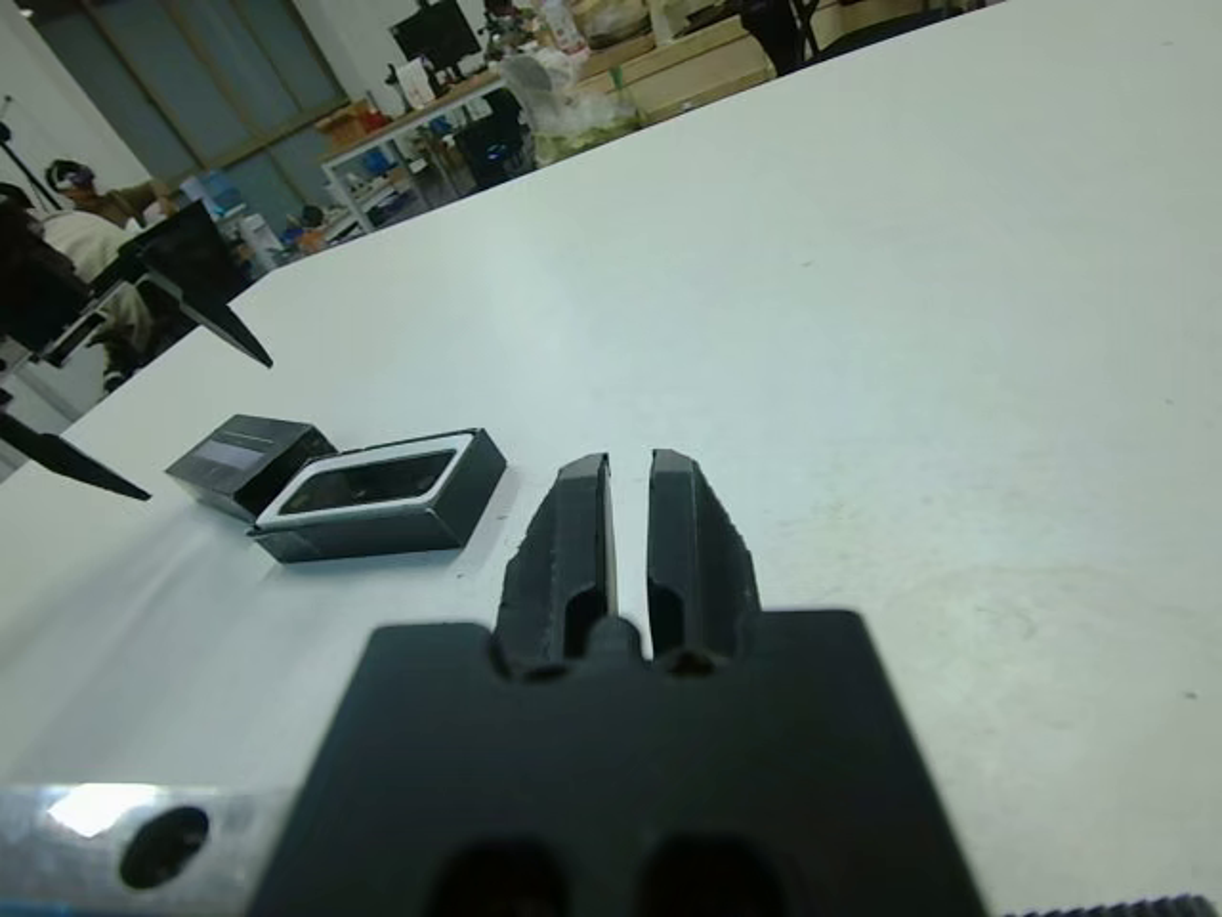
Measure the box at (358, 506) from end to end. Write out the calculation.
Real size ≈ 10.8 cm
Endpoints: (255, 525), (497, 482)
Size in pixels = √((497 − 255)² + (525 − 482)²) = 246 px
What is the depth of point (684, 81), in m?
1.738
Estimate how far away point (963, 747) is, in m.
0.112
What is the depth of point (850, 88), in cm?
42.3
